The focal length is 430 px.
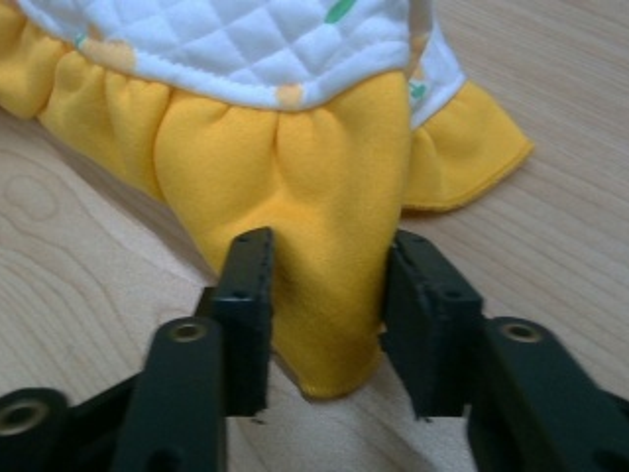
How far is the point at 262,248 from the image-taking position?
8.6 centimetres

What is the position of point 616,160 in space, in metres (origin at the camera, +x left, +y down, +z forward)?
(-0.103, -0.026, 0.151)

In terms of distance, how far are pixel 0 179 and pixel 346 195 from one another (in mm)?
127

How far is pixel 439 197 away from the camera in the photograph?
13.5cm

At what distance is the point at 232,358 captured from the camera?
0.236 ft

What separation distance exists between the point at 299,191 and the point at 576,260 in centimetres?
9.0

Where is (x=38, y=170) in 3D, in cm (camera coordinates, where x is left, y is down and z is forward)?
(9.7, -2.3, 14.4)

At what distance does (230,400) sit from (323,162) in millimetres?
51

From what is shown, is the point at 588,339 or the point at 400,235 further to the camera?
the point at 588,339

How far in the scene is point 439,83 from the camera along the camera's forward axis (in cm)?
14.2

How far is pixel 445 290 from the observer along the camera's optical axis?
7.4 centimetres

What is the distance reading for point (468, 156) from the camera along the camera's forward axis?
0.141m

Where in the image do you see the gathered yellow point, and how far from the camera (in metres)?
(327, 303), 0.088 metres

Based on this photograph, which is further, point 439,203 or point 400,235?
point 439,203

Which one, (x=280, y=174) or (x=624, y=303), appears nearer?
(x=280, y=174)

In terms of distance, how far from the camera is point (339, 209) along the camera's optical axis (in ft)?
0.295

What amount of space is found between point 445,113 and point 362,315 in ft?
0.273

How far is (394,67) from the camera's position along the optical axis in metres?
0.089
